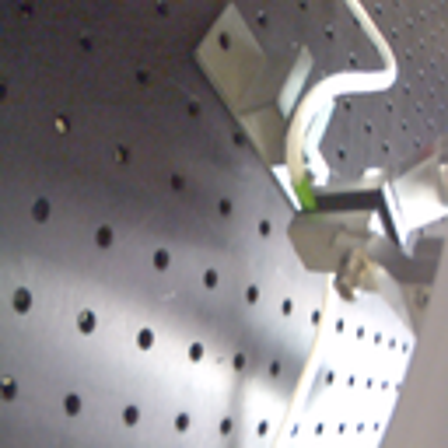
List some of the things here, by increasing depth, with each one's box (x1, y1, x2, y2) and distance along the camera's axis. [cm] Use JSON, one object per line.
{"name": "perforated metal panel", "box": [0, 0, 448, 448], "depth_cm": 14.2}
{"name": "metal bracket", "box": [196, 4, 315, 164], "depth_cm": 15.5}

